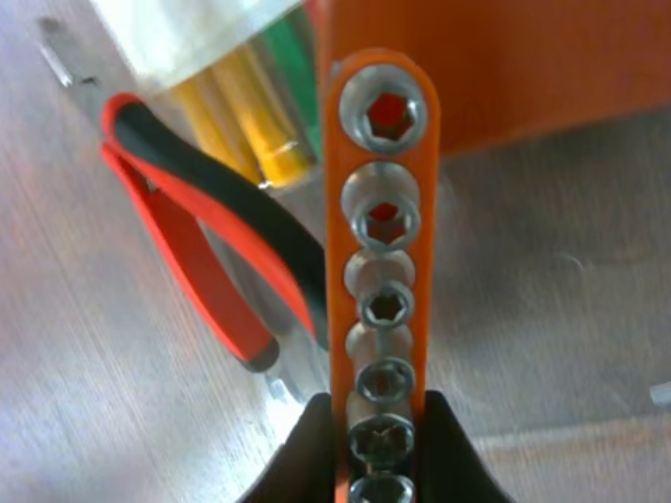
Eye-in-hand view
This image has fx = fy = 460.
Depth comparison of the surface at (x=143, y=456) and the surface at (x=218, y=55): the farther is the surface at (x=143, y=456).
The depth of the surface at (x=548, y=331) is 134 millimeters.
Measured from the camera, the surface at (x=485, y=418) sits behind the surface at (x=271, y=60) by 21 millimeters.
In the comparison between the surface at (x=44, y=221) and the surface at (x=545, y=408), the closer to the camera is the surface at (x=545, y=408).
